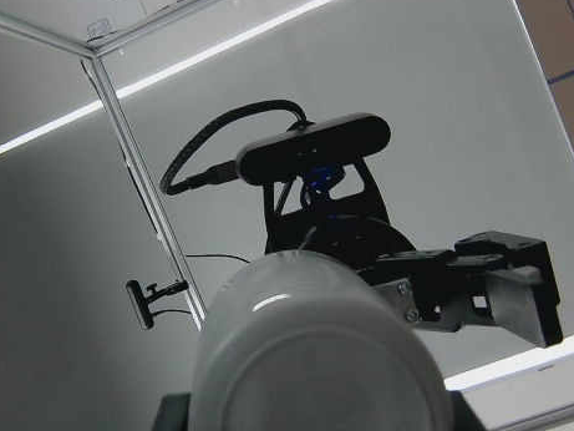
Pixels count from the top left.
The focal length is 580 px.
Depth-wise, the spot at (431, 87) exceeds the spot at (267, 333) by 2.0 m.
The z-distance from the camera to the spot at (57, 349) is 2.6 m.
The distance of the spot at (529, 218) from the spot at (267, 333) is about 2.2 m.
The z-distance from the camera to the spot at (242, 57) is 2.2 m.
